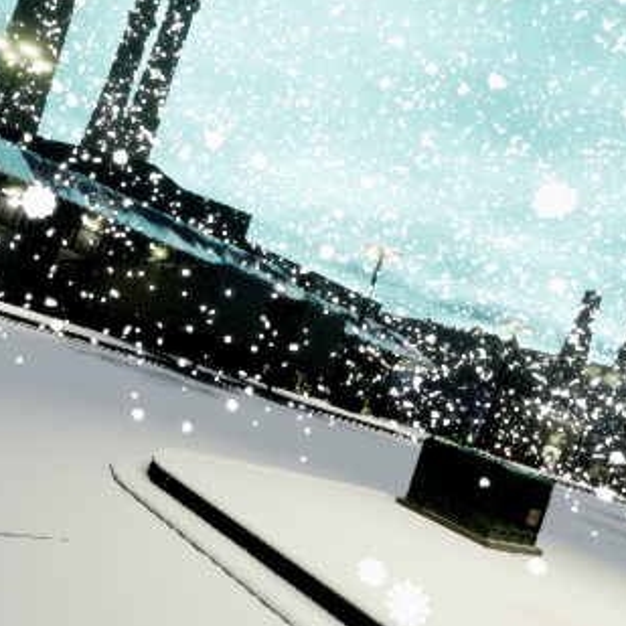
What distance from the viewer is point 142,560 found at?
452 cm

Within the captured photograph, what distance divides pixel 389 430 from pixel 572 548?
77.8ft

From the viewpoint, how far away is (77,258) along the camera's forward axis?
3647 centimetres

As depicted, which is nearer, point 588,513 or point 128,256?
point 588,513

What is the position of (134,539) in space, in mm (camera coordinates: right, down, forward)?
(-1402, 1767, 4876)

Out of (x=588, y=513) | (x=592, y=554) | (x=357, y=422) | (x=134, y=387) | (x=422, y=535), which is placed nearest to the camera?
(x=422, y=535)

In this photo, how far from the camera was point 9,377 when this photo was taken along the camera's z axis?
386 inches

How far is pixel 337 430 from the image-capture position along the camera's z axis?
2493 centimetres

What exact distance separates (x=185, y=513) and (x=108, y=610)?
2.31m

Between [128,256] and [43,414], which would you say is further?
[128,256]

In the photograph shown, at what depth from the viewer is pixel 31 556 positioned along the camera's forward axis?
383 cm

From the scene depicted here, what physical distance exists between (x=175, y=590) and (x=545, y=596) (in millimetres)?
4733

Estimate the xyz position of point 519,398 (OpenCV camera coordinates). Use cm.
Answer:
(1989, 864, 7147)

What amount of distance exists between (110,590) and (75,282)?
103 feet

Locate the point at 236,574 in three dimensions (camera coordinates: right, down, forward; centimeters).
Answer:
(-61, 197, 489)

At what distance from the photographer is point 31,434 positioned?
6.77 meters

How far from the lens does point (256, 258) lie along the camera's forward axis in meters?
45.1

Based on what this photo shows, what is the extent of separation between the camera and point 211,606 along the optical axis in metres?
4.23

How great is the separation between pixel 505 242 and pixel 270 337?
23999 mm

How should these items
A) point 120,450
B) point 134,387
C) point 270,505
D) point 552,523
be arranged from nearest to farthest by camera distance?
point 270,505, point 120,450, point 134,387, point 552,523

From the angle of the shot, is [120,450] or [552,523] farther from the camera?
[552,523]

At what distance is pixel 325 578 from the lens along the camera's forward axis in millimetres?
4891

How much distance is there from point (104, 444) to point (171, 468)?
1741 millimetres
